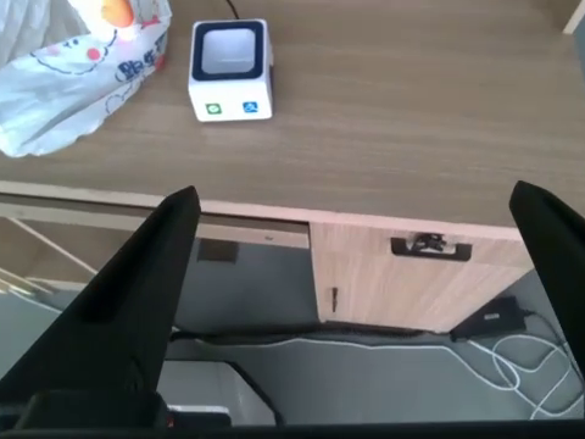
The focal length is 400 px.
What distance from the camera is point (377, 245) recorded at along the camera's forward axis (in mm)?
561

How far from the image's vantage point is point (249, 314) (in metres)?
1.120

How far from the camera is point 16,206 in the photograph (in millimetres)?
599

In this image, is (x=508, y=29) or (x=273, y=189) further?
(x=508, y=29)

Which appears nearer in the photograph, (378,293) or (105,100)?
(105,100)

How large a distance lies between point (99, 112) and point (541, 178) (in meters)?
0.539

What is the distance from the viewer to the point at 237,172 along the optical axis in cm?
47.7

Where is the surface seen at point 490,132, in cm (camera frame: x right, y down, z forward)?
(25.3, -11.1, 48.8)

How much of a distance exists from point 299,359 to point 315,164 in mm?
737

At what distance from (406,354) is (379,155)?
76.7 cm

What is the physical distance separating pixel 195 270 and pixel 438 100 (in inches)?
34.58

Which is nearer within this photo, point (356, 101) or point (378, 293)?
point (356, 101)

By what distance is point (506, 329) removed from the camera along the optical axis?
1077 millimetres

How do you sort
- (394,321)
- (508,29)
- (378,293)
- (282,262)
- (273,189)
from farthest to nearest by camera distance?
(282,262)
(394,321)
(378,293)
(508,29)
(273,189)

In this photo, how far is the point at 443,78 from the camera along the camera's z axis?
0.529 metres

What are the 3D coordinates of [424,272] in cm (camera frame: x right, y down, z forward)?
(21.7, 8.7, 63.5)

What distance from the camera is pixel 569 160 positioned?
1.531 ft

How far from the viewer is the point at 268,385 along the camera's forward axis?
104.2cm

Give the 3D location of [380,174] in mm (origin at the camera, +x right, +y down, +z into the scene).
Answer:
(106, -53, 467)

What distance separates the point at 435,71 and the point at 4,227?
1058mm

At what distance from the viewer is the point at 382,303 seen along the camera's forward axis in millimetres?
842

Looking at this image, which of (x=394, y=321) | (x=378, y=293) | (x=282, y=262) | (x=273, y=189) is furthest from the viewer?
(x=282, y=262)

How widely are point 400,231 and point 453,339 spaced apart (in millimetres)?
728
